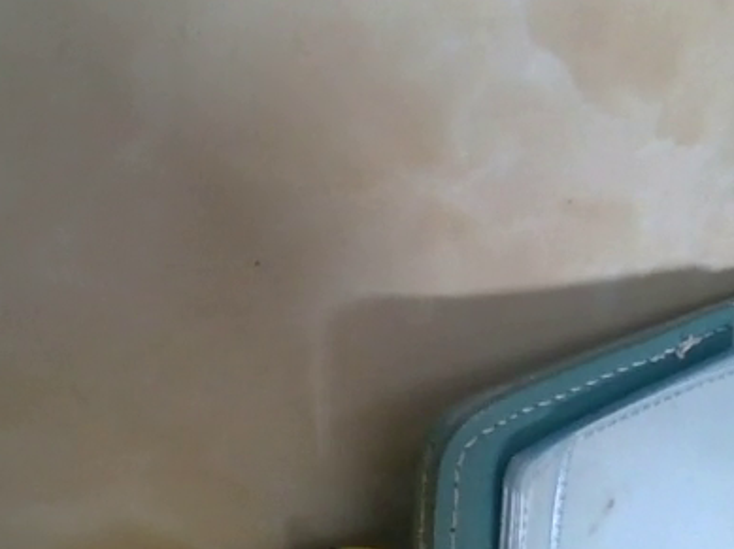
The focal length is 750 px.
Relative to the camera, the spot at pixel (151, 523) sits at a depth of 3.0 in.
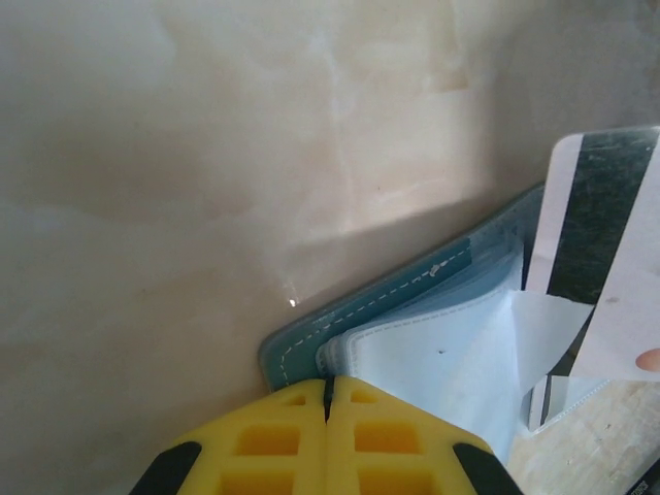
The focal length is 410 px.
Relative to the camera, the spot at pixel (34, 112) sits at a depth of 2.0 in.
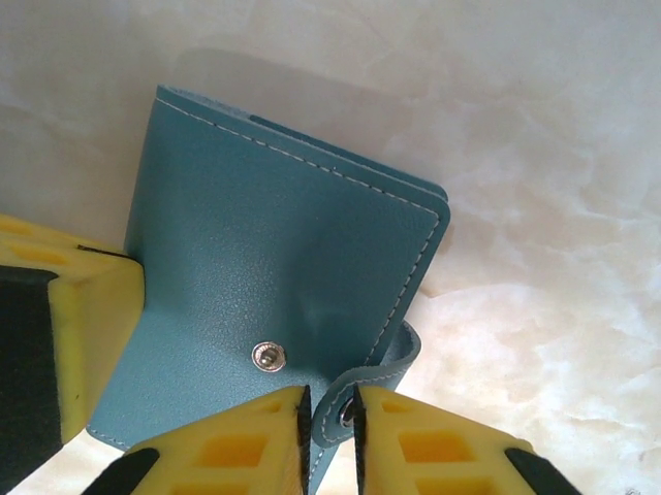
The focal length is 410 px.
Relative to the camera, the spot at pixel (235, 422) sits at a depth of 2.8 in.
